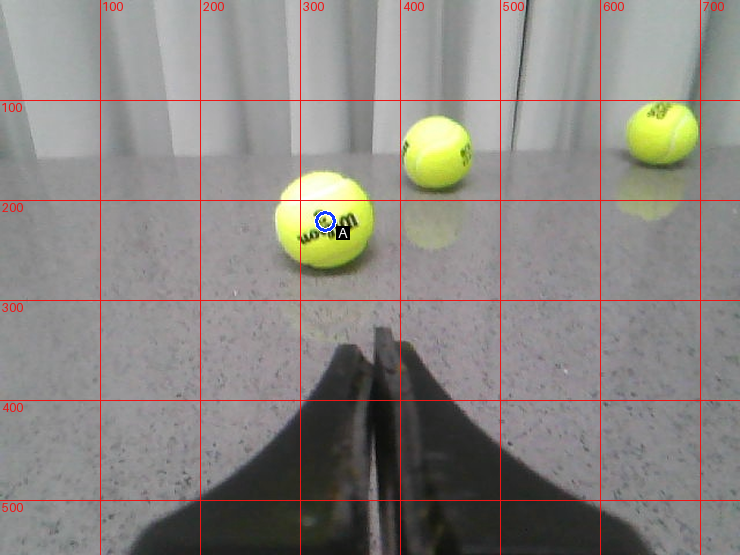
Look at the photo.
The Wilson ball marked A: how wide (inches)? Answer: 2.7 inches
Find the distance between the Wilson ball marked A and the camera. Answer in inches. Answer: 14.7 inches
